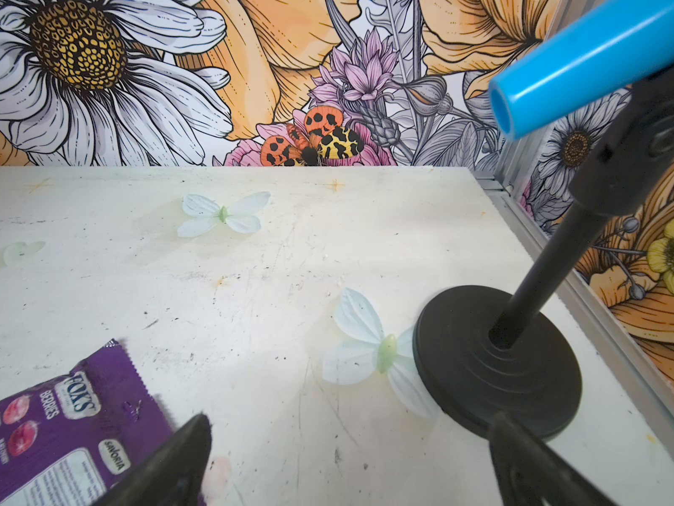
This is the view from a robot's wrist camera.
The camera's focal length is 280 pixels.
[request] Need depth of the purple packet at (45,450) from the camera.
[reply] The depth is 14.5 cm.
[request] Along the gripper frame's vertical axis, how far is the purple packet at (45,450) from where the gripper points?
[reply] 5.5 cm down in the wrist view.
[request] What lateral offset separates the purple packet at (45,450) from the gripper's fingertips?
[reply] 15.5 cm to the left, roughly.
